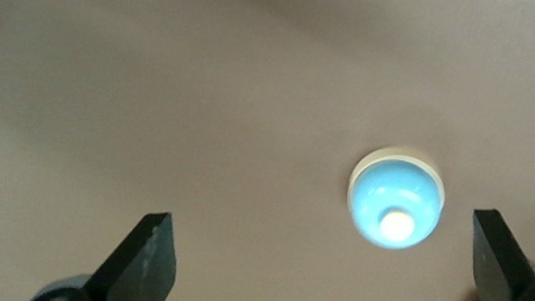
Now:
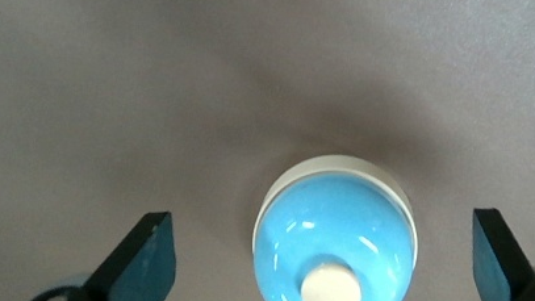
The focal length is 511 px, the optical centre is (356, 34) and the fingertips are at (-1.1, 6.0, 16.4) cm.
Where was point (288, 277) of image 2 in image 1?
[373, 219]
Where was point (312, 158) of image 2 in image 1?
[376, 150]
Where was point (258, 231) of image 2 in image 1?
[351, 195]
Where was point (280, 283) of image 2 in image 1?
[368, 222]
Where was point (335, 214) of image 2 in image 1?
[395, 183]
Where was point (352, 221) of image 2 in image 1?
[405, 186]
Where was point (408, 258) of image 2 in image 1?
[437, 202]
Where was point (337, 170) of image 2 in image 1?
[393, 157]
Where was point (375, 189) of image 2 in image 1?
[416, 166]
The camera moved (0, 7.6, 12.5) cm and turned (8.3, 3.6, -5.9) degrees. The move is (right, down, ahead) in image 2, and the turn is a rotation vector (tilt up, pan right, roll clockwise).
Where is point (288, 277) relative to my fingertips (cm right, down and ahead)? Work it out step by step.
Same point in image 1: (373, 219)
Lens distortion: small
With the camera's turn undone = (373, 219) rotated by (-8.3, -3.6, 5.9) degrees = (317, 307)
Shift in y = 307 - 277 = 30 px
Pixels from centre = 307 - 34 = 273 px
Depth = (focal length · move down - pixels from centre · move ahead) / shift = (511 · 7.6 - 273 · 12.5) / 30 = (3883.6 - 3412.5) / 30 = 471.1 / 30 = 15.7 cm
Right of the camera = (x - centre x) · depth / focal length = (288 - 356) · 15.7 / 511 = -2.1 cm
Down from the camera = (y - centre y) · depth / focal length = (277 - 34) · 15.7 / 511 = 7.5 cm
Offset = (right, down, depth) - fingertips = (-2.1, 7.5, 15.7) - (-1.1, 6.0, 16.4) = (-1.0, 1.5, -0.7) cm
Between the fingers? maybe
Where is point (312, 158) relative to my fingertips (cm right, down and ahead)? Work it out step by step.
Same point in image 1: (376, 150)
Lens distortion: small
With the camera's turn undone = (376, 150) rotated by (-8.3, -3.6, 5.9) degrees = (328, 231)
Shift in y = 231 - 158 = 73 px
Pixels from centre = 231 - 34 = 197 px
Depth = (focal length · move down - pixels from centre · move ahead) / shift = (511 · 7.6 - 197 · 12.5) / 73 = (3883.6 - 2462.5) / 73 = 1421.1 / 73 = 19.5 cm
Right of the camera = (x - centre x) · depth / focal length = (312 - 356) · 19.5 / 511 = -1.7 cm
Down from the camera = (y - centre y) · depth / focal length = (158 - 34) · 19.5 / 511 = 4.7 cm
Offset = (right, down, depth) - fingertips = (-1.7, 4.7, 19.5) - (-1.1, 6.0, 16.4) = (-0.6, -1.3, 3.1) cm
Between the fingers? no
